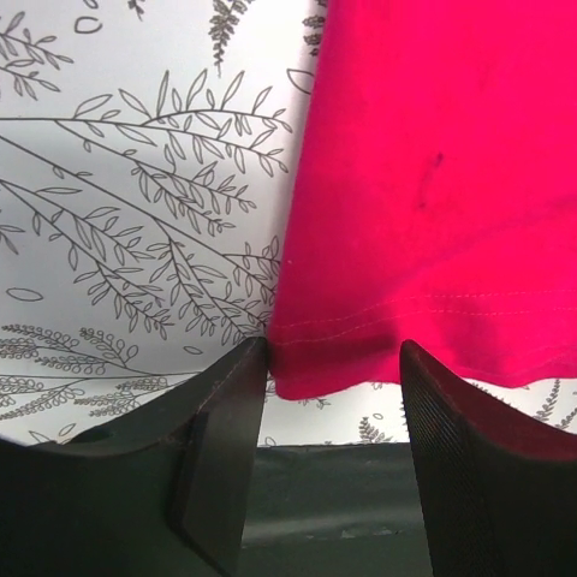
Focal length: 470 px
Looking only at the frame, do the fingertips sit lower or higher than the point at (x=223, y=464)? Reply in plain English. The fingertips are higher in the frame.
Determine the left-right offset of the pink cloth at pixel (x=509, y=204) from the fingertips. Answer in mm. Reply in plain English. Measured left/right from the fingertips, the pink cloth at pixel (x=509, y=204) sits 53mm to the right.
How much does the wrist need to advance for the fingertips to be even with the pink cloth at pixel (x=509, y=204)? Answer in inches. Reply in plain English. The forward offset of the pink cloth at pixel (x=509, y=204) from the gripper's fingertips along the approach axis is 1.0in.
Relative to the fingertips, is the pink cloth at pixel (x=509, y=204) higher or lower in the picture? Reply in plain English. In the picture, the pink cloth at pixel (x=509, y=204) appears higher than the fingertips.
